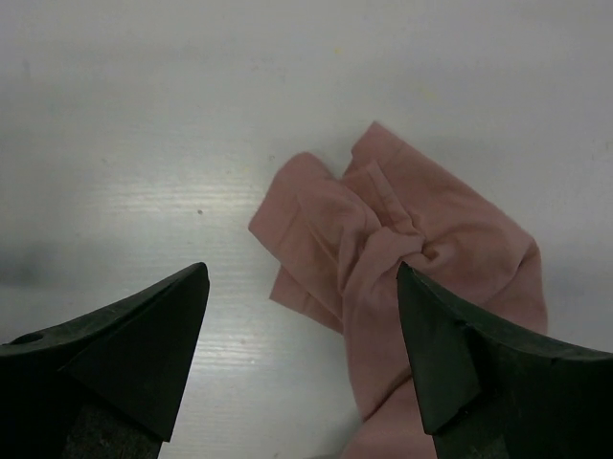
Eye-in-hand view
point (219, 254) further than 200 mm from cam
a. Yes
b. No
a
What's the depth to point (321, 319)?
a. 96 mm
b. 259 mm
c. 157 mm
b
What's the camera depth reading for point (186, 262)?
a. 1170 mm
b. 263 mm
c. 554 mm
b
